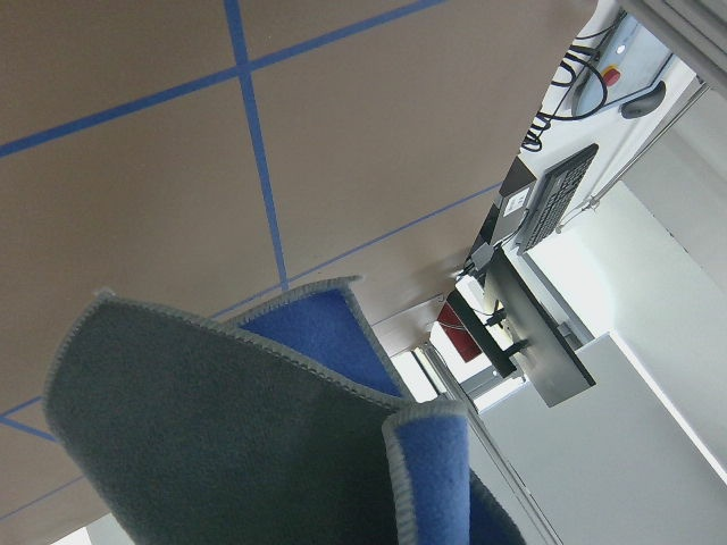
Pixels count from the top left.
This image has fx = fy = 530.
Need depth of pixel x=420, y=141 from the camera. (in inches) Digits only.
25.2

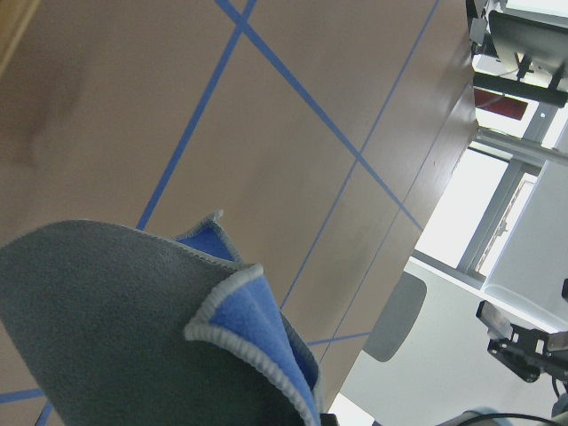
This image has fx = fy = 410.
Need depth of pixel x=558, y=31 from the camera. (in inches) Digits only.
32.9

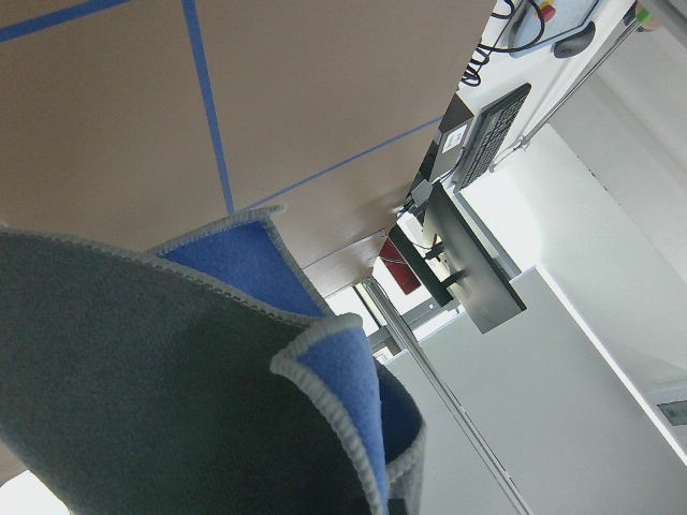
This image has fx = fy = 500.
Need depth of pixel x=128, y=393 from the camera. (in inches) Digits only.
6.3

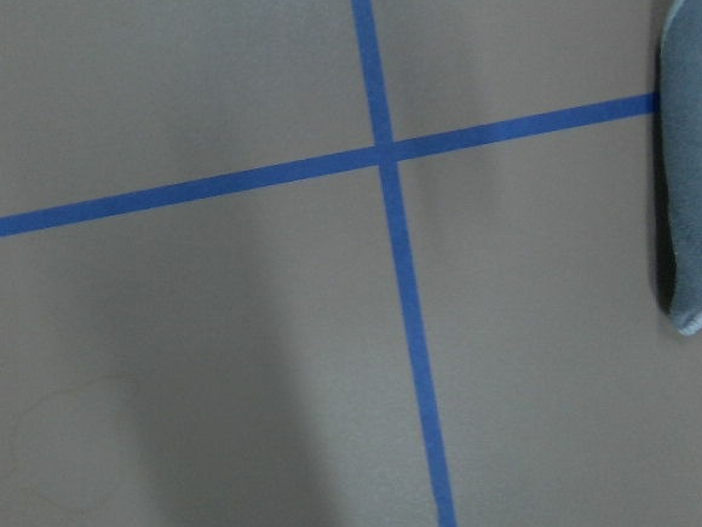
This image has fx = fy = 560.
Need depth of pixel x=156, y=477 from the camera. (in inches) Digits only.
12.1

